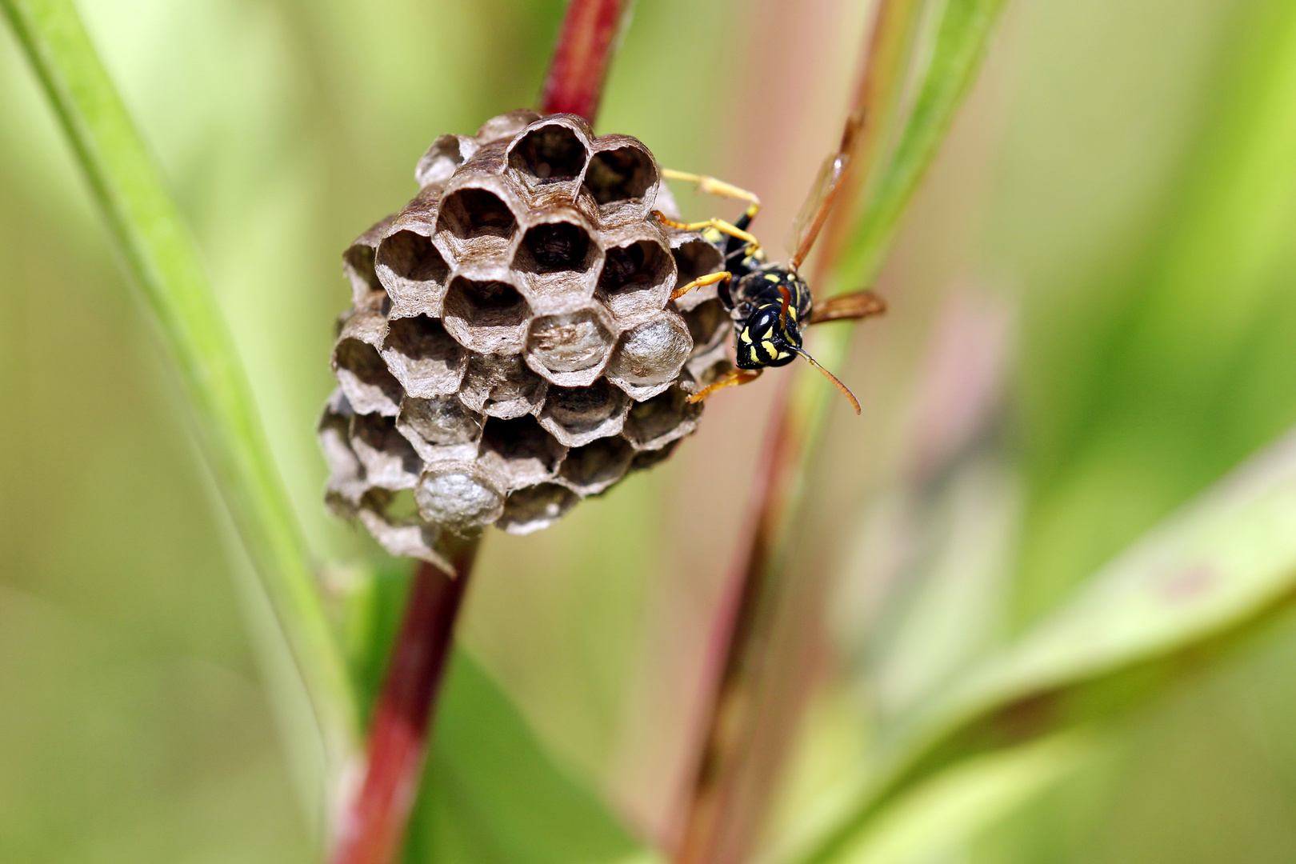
Could you tell me whether the nest comb would fit into a gap 0.012 meters wide? Nope.
Give me the range from the camera to the nest comb. Report lengths in meters. No need to be exact. About 0.08 meters from the camera.
